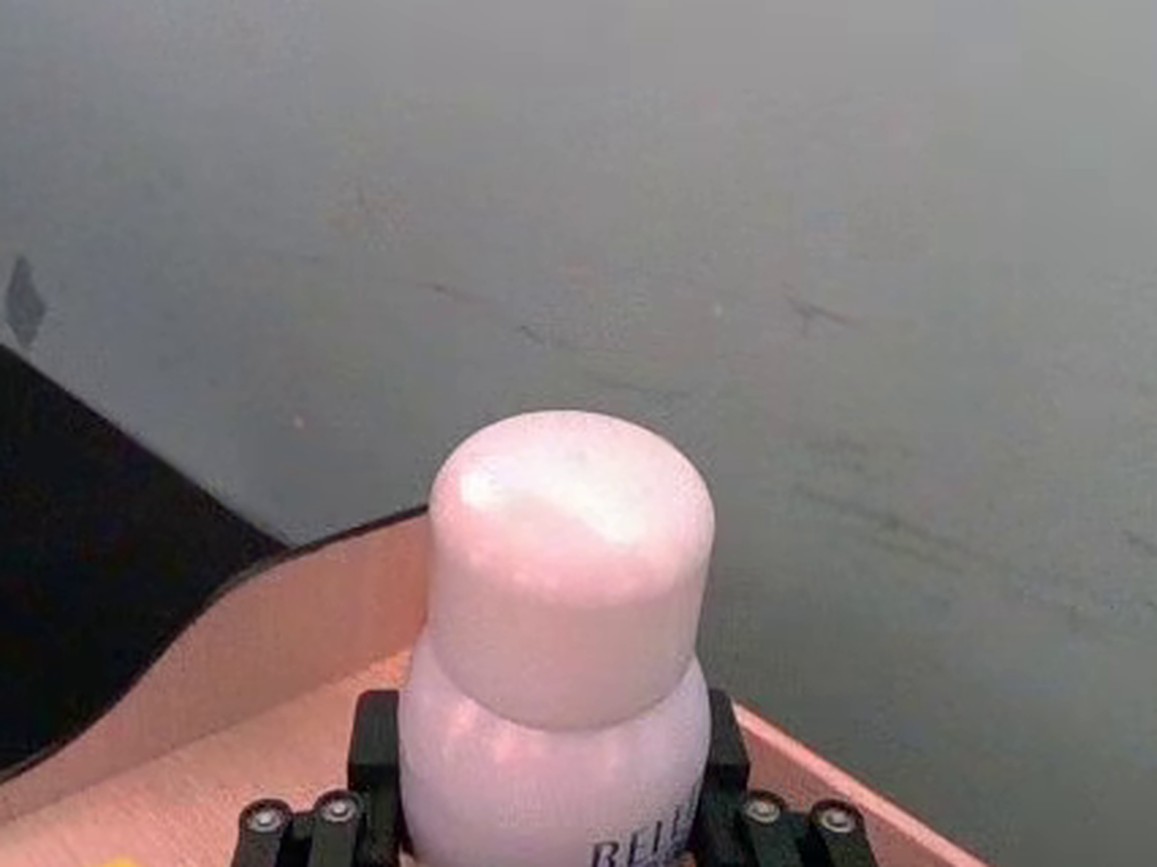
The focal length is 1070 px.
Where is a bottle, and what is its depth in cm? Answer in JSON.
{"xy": [549, 710], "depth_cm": 12.2}
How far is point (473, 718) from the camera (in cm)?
12.8
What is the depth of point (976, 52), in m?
0.29
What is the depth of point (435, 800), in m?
0.13
